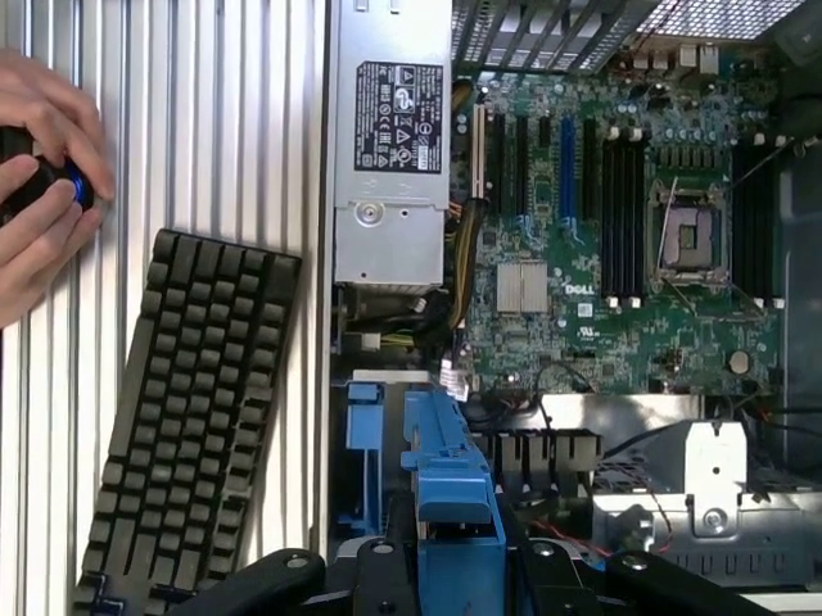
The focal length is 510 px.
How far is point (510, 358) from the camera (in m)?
0.45
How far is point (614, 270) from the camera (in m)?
0.45
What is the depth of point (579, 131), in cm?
45.3
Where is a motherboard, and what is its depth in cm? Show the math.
Position in the image: (618, 214)
Endpoints: (617, 75), (617, 393)
Apparent span = 393 - 75 = 318 px
Actual span ~ 28.9 cm
Distance = focal length * actual span / apparent span = 510 * 28.9 / 318 = 46.3 cm
